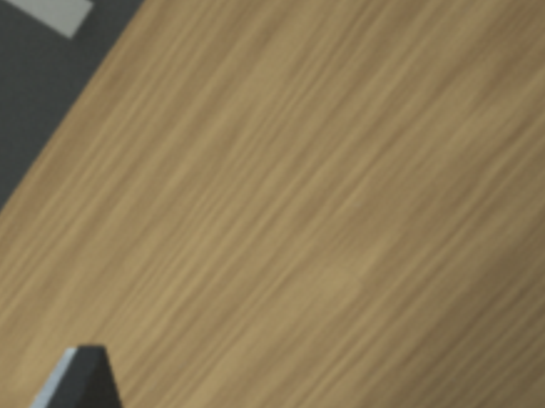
Q1. i need the depth for point column 357, row 376
A rough figure will do.
A1. 15 cm.

Q2. i need the depth for point column 53, row 225
A rough figure will do.
A2. 21 cm.

Q3. i need the depth for point column 309, row 180
A rough figure will do.
A3. 17 cm.

Q4. i need the depth for point column 177, row 215
A rough figure will do.
A4. 19 cm.

Q5. i need the depth for point column 267, row 38
A rough figure will do.
A5. 18 cm.

Q6. i need the depth for point column 484, row 110
A rough figure will do.
A6. 15 cm.

